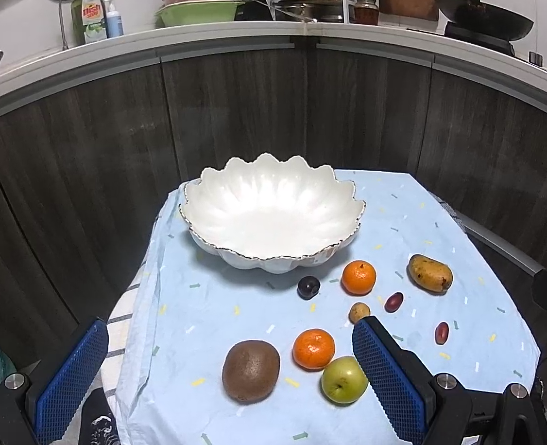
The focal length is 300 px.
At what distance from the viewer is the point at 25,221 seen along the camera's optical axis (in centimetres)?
46.5

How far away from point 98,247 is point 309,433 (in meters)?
0.613

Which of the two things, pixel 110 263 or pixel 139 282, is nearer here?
pixel 139 282

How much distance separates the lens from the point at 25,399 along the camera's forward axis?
0.047 meters

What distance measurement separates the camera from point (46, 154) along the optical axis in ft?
1.475

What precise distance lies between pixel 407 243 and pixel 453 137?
30.6 centimetres

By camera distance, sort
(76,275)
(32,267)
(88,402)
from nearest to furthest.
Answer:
(88,402) < (32,267) < (76,275)

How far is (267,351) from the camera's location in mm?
268

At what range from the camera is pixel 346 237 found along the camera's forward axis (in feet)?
1.282

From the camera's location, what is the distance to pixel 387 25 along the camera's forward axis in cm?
98.6

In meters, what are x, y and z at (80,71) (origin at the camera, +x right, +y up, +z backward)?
(-0.352, 0.295, -0.425)

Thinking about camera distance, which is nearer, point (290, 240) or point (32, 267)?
point (290, 240)

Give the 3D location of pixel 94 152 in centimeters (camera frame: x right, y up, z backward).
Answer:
(-36.1, 14.9, -52.2)

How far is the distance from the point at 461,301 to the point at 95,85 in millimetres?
730

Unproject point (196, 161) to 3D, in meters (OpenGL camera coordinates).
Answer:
(-0.187, 0.151, -0.708)

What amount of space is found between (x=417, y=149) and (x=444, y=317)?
0.449 m

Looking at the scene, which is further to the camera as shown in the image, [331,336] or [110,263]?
[110,263]

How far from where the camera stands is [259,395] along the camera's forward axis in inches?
9.67

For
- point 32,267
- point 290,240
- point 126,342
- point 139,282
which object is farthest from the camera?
point 32,267

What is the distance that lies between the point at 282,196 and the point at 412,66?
1.434ft

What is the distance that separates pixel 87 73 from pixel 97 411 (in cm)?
56.0

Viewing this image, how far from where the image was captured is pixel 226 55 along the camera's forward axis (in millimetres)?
623

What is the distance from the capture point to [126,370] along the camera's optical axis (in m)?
0.273
